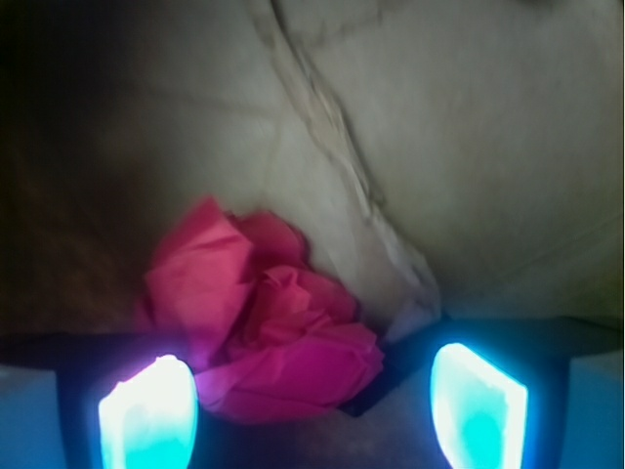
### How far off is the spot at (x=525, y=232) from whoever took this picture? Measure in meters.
0.109

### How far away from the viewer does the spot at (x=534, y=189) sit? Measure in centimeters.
10.7

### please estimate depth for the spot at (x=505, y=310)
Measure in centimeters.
11.4

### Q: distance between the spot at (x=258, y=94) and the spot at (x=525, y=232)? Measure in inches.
4.2

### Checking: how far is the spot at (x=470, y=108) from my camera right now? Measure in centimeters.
10.7

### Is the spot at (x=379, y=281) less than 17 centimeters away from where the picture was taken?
yes

